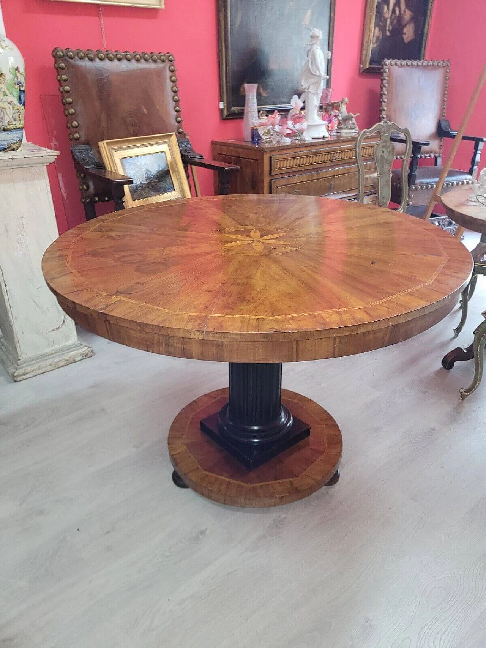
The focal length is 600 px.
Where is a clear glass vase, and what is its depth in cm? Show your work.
Pixel: (249, 110)
Edge pixels: (247, 141), (251, 83)
Apparent span = sqrt((251 - 247)^2 + (141 - 83)^2) = 58 px
Real span: about 29.0 cm
Depth = focal length * real span / apparent span = 600 * 29.0 / 58 = 300.0 cm
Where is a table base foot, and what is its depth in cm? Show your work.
Pixel: (264, 477)
Edge pixels: (170, 455), (340, 459)
Apparent span = sqrt((340 - 170)^2 + (459 - 455)^2) = 170 px
Real span: about 53.1 cm
Depth = focal length * real span / apparent span = 600 * 53.1 / 170 = 187.4 cm
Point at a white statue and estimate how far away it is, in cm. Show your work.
Pixel: (313, 85)
Edge pixels: (313, 138), (315, 29)
Apparent span = sqrt((315 - 313)^2 + (138 - 29)^2) = 109 px
Real span: about 54.8 cm
Depth = focal length * real span / apparent span = 600 * 54.8 / 109 = 301.7 cm
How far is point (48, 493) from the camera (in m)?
1.871
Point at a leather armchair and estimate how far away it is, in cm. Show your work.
Pixel: (121, 114)
Edge pixels: (81, 50), (220, 192)
Apparent span = sqrt((220 - 81)^2 + (192 - 50)^2) = 199 px
Real span: about 85.2 cm
Depth = focal length * real span / apparent span = 600 * 85.2 / 199 = 256.9 cm
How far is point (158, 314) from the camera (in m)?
1.379
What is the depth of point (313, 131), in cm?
311.2
